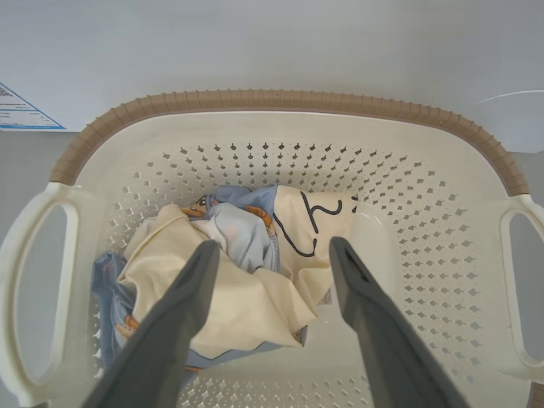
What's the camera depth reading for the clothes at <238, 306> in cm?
17.6 centimetres
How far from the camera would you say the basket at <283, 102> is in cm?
16.6 centimetres
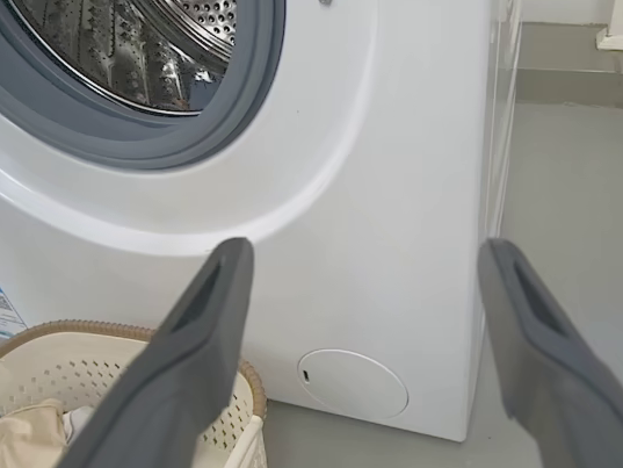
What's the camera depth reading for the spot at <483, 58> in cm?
29.0 centimetres
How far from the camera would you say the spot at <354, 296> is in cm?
44.5 centimetres
